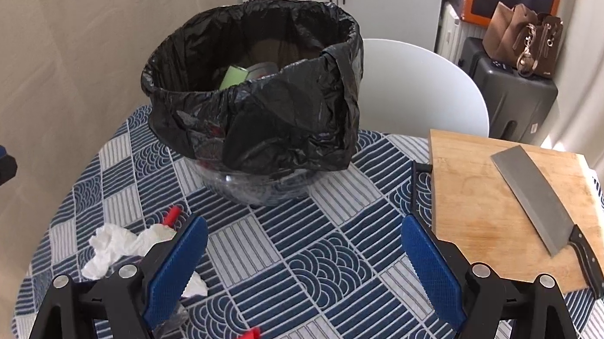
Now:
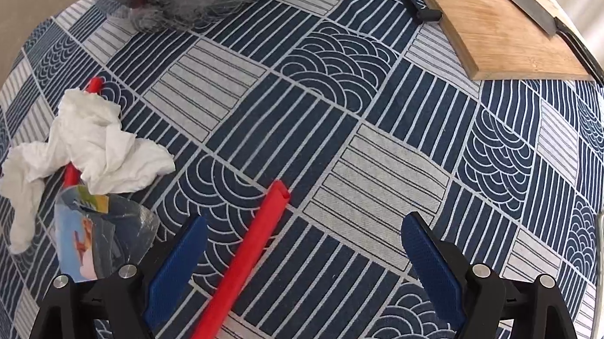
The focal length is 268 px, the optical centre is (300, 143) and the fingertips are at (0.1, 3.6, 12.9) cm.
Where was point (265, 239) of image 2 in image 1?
out of view
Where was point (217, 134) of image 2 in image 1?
[237, 287]
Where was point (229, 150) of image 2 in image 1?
[240, 299]
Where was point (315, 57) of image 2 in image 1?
[315, 260]
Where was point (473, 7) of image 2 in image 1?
[472, 232]
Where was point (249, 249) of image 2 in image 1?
out of view
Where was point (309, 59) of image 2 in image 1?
[310, 261]
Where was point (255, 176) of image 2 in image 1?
[247, 319]
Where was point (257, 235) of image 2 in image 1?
out of view
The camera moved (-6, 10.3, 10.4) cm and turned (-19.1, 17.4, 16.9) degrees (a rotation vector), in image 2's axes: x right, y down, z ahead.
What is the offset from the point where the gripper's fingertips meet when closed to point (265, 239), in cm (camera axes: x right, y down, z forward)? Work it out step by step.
In image 1: out of view, so can't triangulate
Depth: about 14.0 cm
Right of the camera: about -2.0 cm
Down from the camera: about 5.3 cm
Offset = (right, down, depth) - fingertips = (-2.0, 5.3, 14.0) - (0.1, 3.6, 12.9) = (-2.1, 1.7, 1.1) cm
Between the fingers? no
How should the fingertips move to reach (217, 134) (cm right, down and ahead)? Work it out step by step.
In image 1: (237, 287)
Lens distortion: too large to triangulate
Depth: about 17.1 cm
Right of the camera: about -5.5 cm
Down from the camera: about -0.6 cm
Offset = (right, down, depth) - fingertips = (-5.5, -0.6, 17.1) - (0.1, 3.6, 12.9) = (-5.6, -4.2, 4.2) cm
Between the fingers? no
